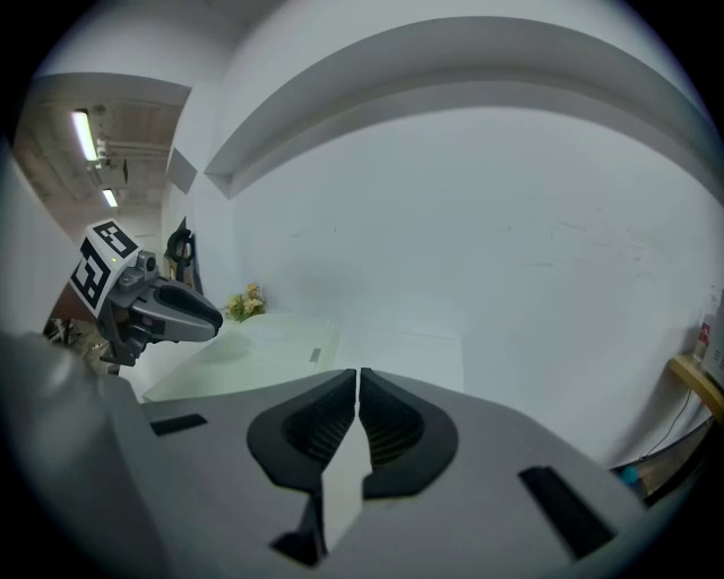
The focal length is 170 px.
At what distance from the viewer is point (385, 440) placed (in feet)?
0.248

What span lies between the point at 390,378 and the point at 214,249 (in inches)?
42.46

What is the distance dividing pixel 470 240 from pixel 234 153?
3.264 ft

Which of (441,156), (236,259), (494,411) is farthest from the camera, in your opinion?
(236,259)

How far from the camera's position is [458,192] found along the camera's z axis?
0.322 metres

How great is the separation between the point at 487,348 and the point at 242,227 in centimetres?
108.5

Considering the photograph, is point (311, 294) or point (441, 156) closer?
point (441, 156)

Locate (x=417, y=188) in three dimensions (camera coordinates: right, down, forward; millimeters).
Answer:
(128, -233, 360)

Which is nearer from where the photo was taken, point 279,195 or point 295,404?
point 295,404

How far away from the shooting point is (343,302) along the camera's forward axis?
1.721 feet

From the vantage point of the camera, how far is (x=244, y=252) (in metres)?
0.756

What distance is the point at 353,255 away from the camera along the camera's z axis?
1.557ft

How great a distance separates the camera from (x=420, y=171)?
1.142 ft

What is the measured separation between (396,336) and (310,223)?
43.5 centimetres

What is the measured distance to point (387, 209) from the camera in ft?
1.330

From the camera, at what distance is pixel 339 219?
1.550 ft

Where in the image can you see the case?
[255,351]

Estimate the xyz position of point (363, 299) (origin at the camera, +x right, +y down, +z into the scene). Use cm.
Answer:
(0.0, 3.4, 48.8)
